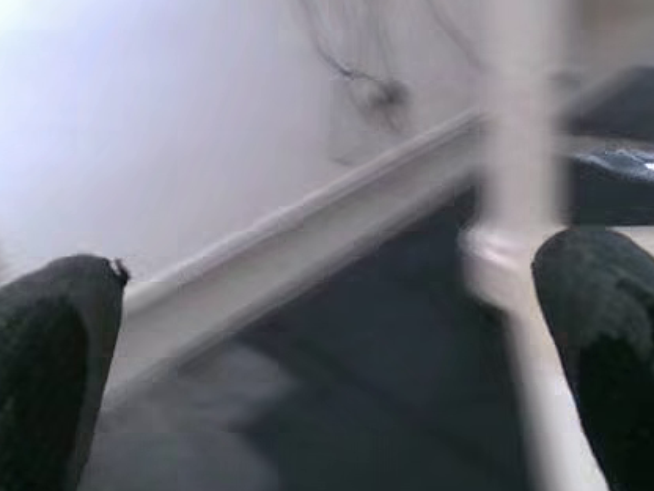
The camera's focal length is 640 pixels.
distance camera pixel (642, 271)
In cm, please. 8.1 centimeters
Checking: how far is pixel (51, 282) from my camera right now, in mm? 80 millimeters
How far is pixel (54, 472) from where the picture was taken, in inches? 2.9 inches
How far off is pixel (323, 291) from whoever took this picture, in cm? 45.5 centimeters
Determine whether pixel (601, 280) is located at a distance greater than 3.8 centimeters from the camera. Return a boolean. true
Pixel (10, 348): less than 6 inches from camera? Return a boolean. true
